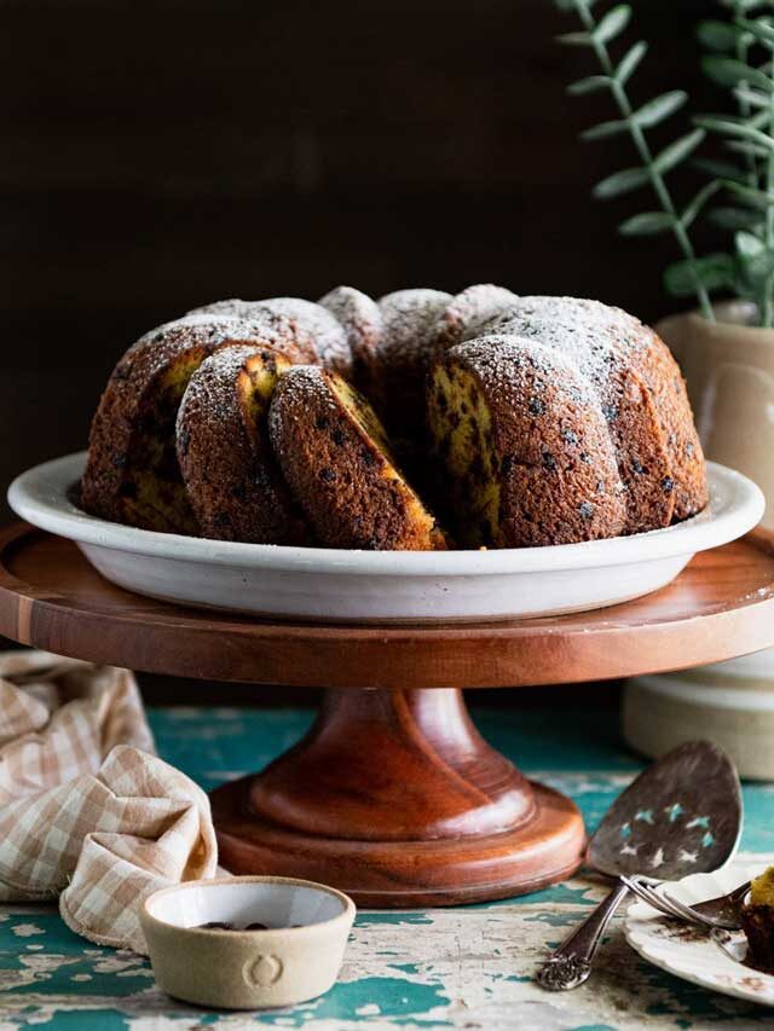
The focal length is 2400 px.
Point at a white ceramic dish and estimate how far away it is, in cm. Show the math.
Pixel: (383, 568)
Edge pixels: (9, 502), (752, 526)
Span in pixels = sqrt((752 - 9)**2 + (526 - 502)**2) = 743 px
Physical span ~ 28.5 cm
Depth = focal length * physical span / span in pixels = 2400 * 28.5 / 743 = 92.1 cm
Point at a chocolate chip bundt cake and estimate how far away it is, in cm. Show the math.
Pixel: (440, 405)
Edge pixels: (92, 429), (692, 420)
Span in pixels = sqrt((692 - 92)**2 + (429 - 420)**2) = 600 px
Physical span ~ 24.5 cm
Depth = focal length * physical span / span in pixels = 2400 * 24.5 / 600 = 98.0 cm
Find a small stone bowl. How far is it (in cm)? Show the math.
Pixel: (247, 953)
Edge pixels: (148, 943), (346, 938)
Span in pixels = sqrt((346 - 148)**2 + (943 - 938)**2) = 198 px
Physical span ~ 7.2 cm
Depth = focal length * physical span / span in pixels = 2400 * 7.2 / 198 = 87.3 cm
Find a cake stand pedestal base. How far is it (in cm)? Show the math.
Pixel: (400, 809)
Edge pixels: (215, 791), (582, 823)
Span in pixels = sqrt((582 - 215)**2 + (823 - 791)**2) = 368 px
Physical span ~ 15.3 cm
Depth = focal length * physical span / span in pixels = 2400 * 15.3 / 368 = 99.8 cm
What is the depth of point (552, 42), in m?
1.255
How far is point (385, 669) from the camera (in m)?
0.892
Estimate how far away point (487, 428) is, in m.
0.959
